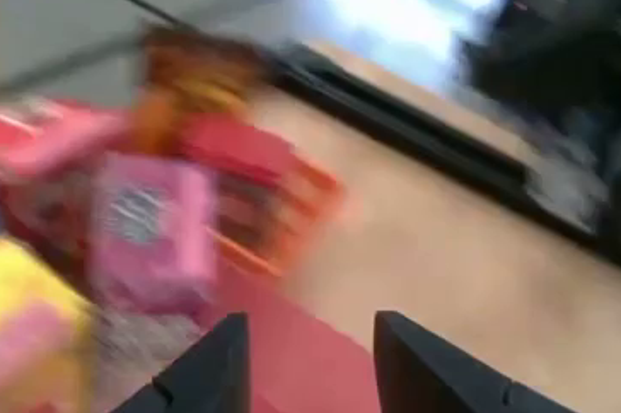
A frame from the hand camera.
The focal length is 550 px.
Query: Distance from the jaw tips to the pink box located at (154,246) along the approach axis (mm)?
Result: Roughly 79 millimetres ahead of the tips.
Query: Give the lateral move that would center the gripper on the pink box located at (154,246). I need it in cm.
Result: Something like 4.6 centimetres to the left.
